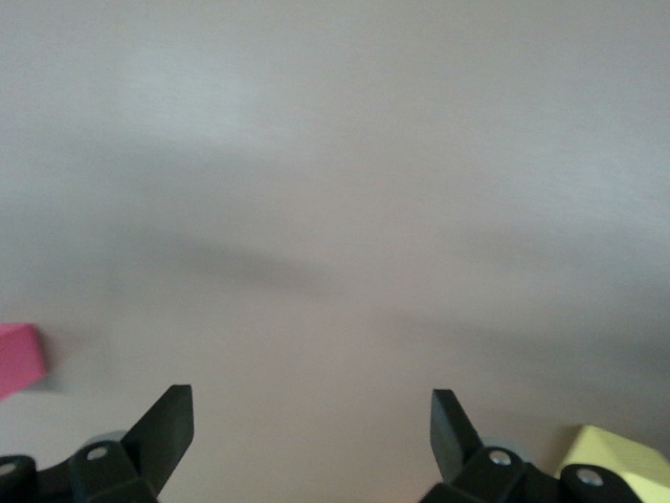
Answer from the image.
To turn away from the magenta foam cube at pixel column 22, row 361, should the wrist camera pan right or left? Right
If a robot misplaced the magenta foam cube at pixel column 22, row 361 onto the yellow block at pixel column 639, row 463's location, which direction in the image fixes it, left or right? Left
